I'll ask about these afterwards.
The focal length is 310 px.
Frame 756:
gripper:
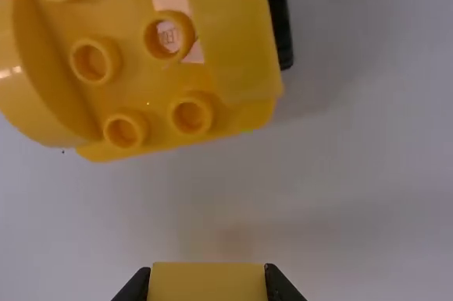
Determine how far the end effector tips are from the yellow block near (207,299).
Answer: 17 mm.
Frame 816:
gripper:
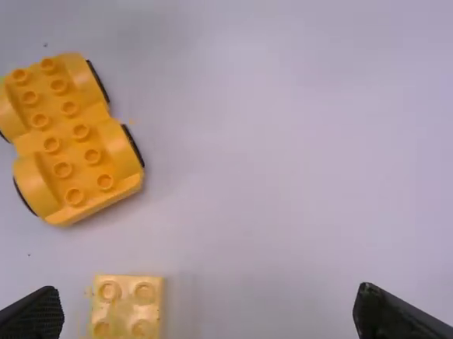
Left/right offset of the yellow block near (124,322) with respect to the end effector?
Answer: 36 mm to the left.
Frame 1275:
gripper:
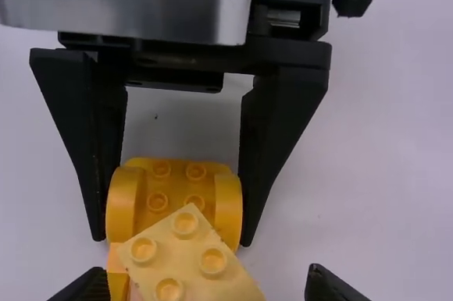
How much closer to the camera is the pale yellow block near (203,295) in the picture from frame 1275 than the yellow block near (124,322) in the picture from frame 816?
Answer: 39 mm.
